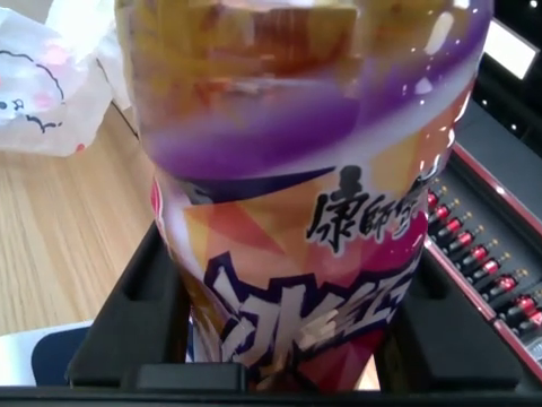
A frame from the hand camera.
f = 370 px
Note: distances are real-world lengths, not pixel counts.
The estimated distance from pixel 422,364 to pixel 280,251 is 35 mm.
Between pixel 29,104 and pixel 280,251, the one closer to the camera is pixel 280,251.
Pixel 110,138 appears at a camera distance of 431 mm.
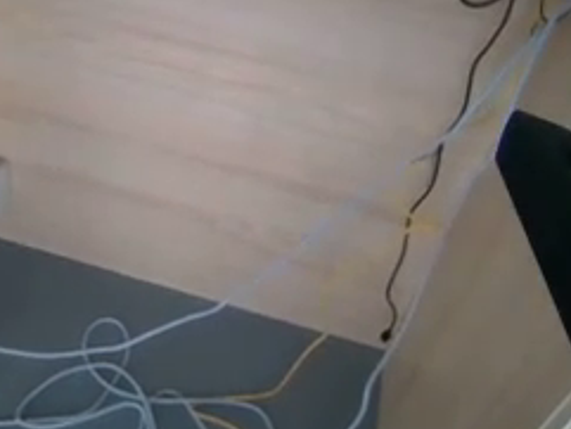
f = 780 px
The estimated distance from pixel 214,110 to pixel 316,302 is 398 mm.
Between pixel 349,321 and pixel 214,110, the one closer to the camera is pixel 214,110.
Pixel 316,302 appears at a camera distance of 1311 mm.
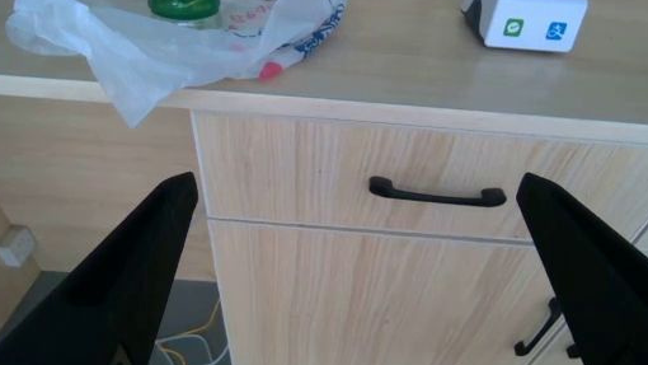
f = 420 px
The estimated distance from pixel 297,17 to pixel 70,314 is 356 mm.
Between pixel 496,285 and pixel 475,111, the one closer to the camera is pixel 475,111.
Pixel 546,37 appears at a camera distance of 432 mm.
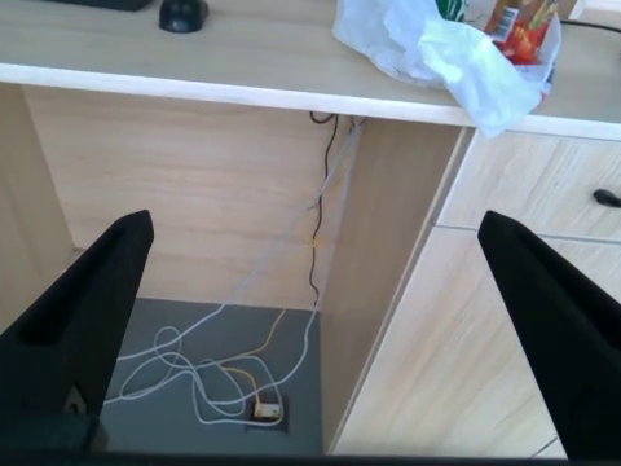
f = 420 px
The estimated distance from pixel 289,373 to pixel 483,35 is 1008 mm.
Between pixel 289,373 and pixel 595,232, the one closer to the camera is pixel 595,232.
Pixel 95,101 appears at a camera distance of 864 mm.
